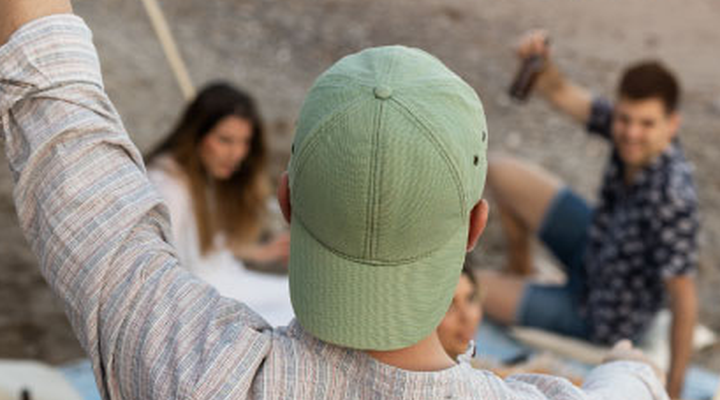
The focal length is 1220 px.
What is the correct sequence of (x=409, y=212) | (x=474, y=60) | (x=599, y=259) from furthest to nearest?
(x=474, y=60) → (x=599, y=259) → (x=409, y=212)

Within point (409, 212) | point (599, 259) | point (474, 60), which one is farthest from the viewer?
point (474, 60)

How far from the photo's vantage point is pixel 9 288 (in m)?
4.25

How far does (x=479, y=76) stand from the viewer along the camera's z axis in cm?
675

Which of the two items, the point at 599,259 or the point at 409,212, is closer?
the point at 409,212

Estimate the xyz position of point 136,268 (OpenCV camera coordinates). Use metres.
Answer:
(-0.21, 0.06, 1.11)

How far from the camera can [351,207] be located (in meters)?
1.09

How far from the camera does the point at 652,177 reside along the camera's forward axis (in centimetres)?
348

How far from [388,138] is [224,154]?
2505 mm

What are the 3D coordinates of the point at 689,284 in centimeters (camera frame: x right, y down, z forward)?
(90, 23, 340)

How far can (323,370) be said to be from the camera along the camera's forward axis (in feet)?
3.77

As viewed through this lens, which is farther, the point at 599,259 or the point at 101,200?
the point at 599,259

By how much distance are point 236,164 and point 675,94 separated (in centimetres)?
129

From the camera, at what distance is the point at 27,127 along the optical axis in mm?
1116

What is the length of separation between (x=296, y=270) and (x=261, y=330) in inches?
2.8

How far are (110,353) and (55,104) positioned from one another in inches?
9.3

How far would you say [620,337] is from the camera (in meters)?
3.74

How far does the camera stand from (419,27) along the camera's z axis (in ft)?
24.3

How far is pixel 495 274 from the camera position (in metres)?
4.29

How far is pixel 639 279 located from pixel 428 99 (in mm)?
2645

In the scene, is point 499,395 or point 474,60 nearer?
point 499,395

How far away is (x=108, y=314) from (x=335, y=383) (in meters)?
0.22

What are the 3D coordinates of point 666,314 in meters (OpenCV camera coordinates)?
(0.94, 0.35, 3.84)
